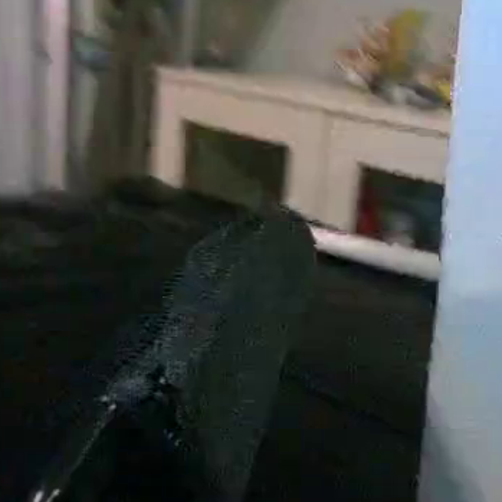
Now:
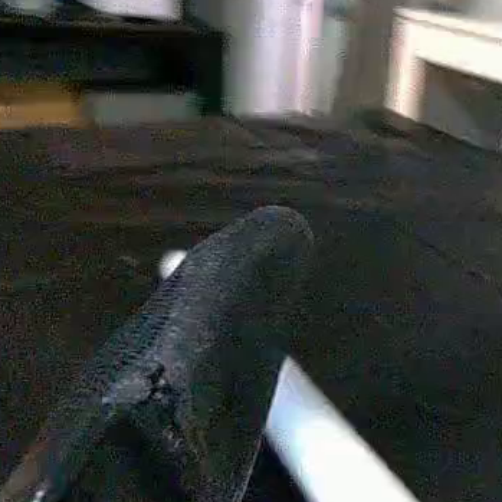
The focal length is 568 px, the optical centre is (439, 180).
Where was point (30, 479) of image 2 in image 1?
on the gripper
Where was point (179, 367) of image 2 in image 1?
on the gripper
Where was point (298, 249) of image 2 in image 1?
on the gripper
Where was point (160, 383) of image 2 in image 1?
on the gripper
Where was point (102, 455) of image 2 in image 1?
on the gripper
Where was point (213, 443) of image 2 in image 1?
on the gripper
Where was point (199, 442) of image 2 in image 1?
on the gripper
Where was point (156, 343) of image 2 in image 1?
on the gripper
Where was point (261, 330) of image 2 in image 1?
on the gripper
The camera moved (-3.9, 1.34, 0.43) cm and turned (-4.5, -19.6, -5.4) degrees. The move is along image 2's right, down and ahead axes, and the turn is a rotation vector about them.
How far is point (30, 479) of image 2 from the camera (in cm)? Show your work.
In image 1: it moves with the camera, so can't triangulate
Estimated depth ~ 4.9 cm
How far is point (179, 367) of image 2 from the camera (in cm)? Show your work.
In image 1: it moves with the camera, so can't triangulate
Estimated depth ~ 5.8 cm
